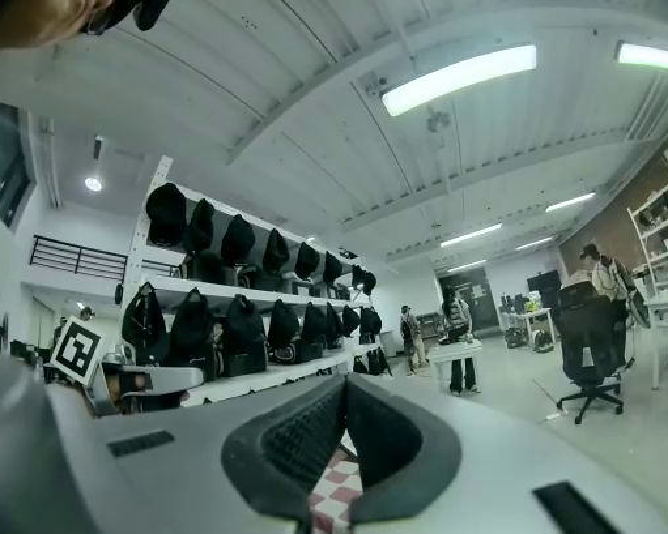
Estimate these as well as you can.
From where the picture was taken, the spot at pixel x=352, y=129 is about 5 ft away.
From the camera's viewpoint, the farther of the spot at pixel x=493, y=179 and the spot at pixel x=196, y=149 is the spot at pixel x=493, y=179.
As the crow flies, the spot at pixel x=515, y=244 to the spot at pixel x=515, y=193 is 7 ft.
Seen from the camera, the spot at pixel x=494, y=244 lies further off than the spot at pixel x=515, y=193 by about 5 ft.
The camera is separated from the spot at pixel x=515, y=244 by 13 ft.
